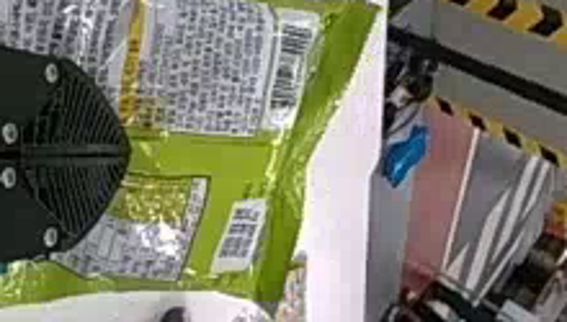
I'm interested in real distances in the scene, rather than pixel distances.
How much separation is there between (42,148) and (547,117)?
2597 millimetres

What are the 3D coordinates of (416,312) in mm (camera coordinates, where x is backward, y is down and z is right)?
(-4776, 1304, 1139)

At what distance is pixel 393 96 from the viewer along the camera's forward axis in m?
2.49

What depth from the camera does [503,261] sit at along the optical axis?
8851 mm

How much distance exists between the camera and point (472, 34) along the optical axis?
2.49 m

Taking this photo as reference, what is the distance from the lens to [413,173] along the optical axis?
130.97 inches

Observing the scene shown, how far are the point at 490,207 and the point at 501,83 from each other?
15.399 ft

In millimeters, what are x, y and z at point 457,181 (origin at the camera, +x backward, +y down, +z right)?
(-4237, 157, 1327)

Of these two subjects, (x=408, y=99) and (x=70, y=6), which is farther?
(x=408, y=99)

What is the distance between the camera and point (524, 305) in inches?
410.81

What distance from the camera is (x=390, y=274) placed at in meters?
4.10

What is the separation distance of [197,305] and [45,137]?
16.53 inches

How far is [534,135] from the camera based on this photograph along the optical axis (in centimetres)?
255.8

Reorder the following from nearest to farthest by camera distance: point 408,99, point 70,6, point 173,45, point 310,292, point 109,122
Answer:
point 109,122 → point 70,6 → point 173,45 → point 310,292 → point 408,99

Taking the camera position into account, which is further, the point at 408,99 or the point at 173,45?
the point at 408,99

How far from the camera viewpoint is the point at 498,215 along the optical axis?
21.331 ft

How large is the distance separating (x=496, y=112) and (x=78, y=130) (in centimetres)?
265.7

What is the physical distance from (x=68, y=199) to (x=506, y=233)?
806.7 cm

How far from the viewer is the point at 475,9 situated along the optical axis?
2339 mm

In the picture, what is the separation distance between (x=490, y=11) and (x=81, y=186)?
2.37 meters

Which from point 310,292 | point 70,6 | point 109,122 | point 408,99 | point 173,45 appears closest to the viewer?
point 109,122

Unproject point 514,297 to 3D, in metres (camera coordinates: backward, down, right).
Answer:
(-10.523, 2.597, 4.382)
